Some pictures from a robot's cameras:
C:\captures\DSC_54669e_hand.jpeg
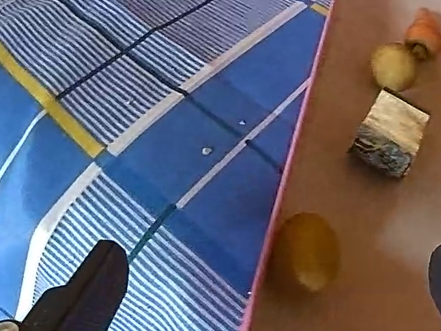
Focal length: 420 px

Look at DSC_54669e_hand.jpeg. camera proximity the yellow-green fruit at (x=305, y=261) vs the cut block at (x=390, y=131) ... The yellow-green fruit.
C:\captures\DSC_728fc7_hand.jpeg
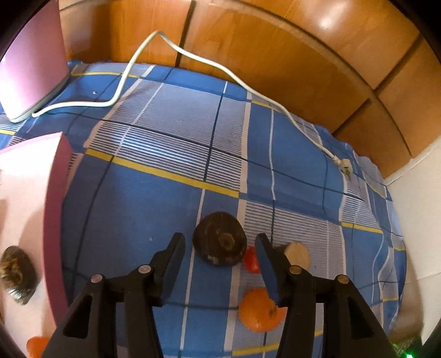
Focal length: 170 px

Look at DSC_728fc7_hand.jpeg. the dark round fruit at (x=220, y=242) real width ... 4.0 centimetres.
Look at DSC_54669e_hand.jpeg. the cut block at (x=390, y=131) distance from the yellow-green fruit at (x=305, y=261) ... 6.2 centimetres.
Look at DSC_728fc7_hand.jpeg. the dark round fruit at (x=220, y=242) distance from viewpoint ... 11.9 centimetres.
